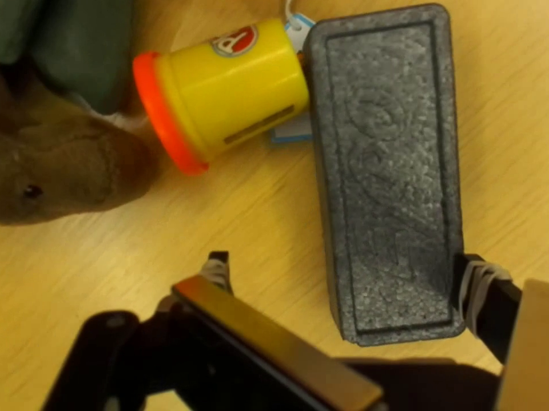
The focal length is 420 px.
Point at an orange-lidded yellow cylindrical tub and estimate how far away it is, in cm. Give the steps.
Pixel: (242, 88)
Endpoints: (149, 119), (304, 77)
Size in pixels = √((304 − 149)² + (119 − 77)²) = 161 px
Actual size ≈ 5.5 cm
Distance = focal length × actual size / size in pixels = 420 × 5.5 / 161 = 14.3 cm
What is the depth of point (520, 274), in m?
0.18
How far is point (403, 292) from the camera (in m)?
0.16
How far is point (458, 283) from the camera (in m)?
0.16
